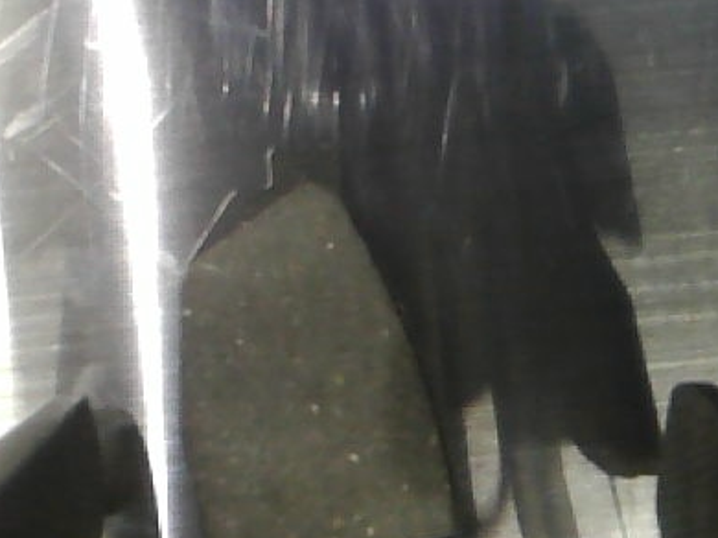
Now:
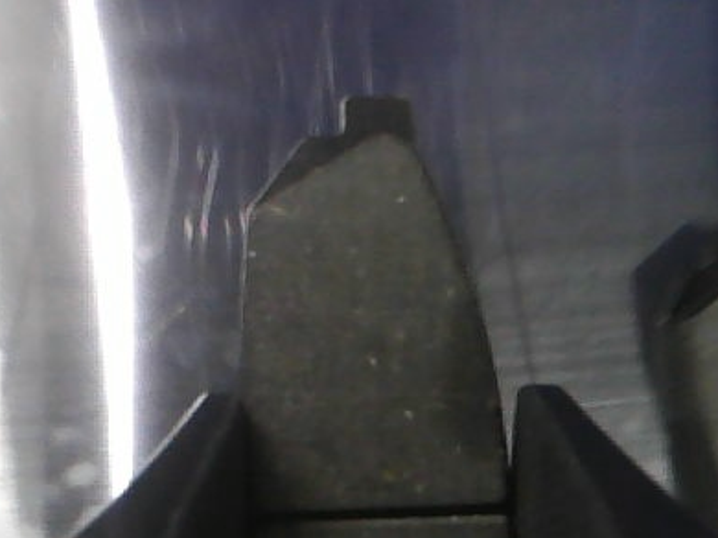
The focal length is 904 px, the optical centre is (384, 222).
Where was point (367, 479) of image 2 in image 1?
moved
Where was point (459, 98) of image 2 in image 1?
out of view
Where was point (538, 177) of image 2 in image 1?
[637, 2]
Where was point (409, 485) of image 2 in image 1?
moved
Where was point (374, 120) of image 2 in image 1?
moved
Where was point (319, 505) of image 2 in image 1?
moved
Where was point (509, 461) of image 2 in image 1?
on the gripper
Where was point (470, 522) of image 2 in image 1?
moved
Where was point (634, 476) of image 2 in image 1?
on the gripper
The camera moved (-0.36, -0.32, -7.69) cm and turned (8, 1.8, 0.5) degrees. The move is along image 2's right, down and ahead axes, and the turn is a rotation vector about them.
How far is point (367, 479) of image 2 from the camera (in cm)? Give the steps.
Match in image 1: it moved, so can't triangulate
Depth ≈ 11.1 cm
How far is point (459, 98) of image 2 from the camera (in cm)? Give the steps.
Match in image 1: out of view, so can't triangulate
Depth ≈ 22.2 cm
